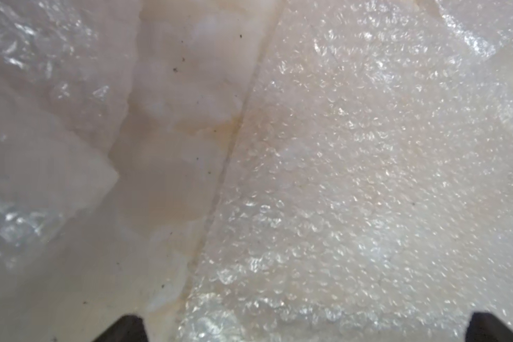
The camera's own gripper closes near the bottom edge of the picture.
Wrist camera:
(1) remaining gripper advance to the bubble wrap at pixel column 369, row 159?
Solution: The bubble wrap at pixel column 369, row 159 is 14.8 cm ahead.
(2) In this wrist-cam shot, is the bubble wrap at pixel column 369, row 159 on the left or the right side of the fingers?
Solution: For the bubble wrap at pixel column 369, row 159, it's right.
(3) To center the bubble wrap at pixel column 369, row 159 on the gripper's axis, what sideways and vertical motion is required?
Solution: It's 4.6 cm to the right and 3.8 cm down.
